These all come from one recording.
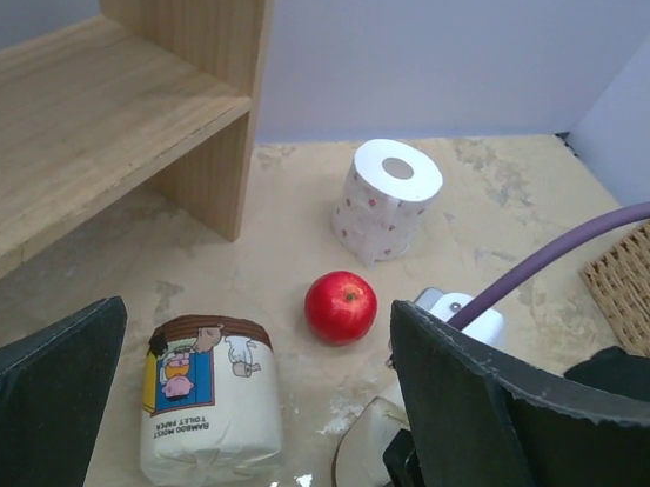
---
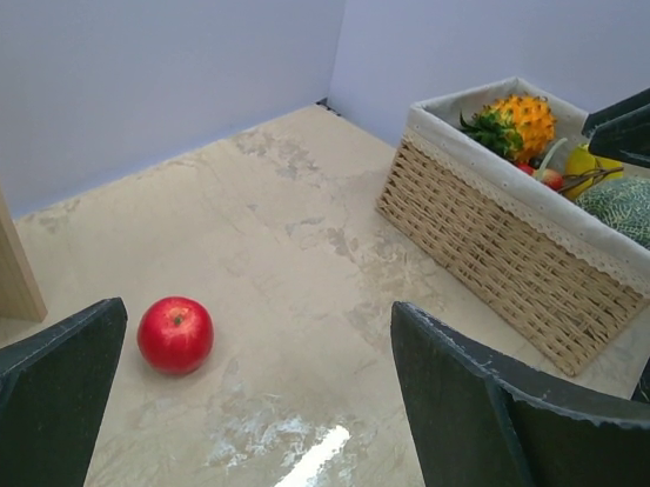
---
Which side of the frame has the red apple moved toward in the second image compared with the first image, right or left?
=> Left
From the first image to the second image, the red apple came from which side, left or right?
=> Right
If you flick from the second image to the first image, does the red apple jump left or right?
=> Right
